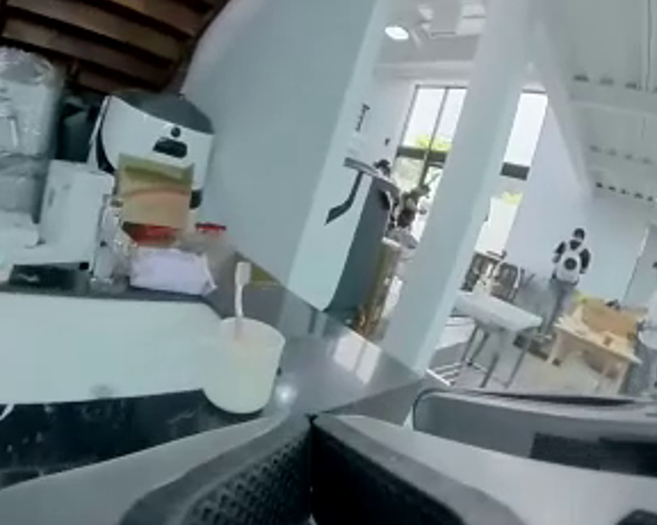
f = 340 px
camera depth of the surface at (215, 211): 5.8 feet.
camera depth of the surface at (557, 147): 17.9 feet.
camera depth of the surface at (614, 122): 10.6 feet.
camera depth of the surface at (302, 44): 4.6 feet.
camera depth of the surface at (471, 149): 5.8 feet.
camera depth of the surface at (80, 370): 1.2 feet.
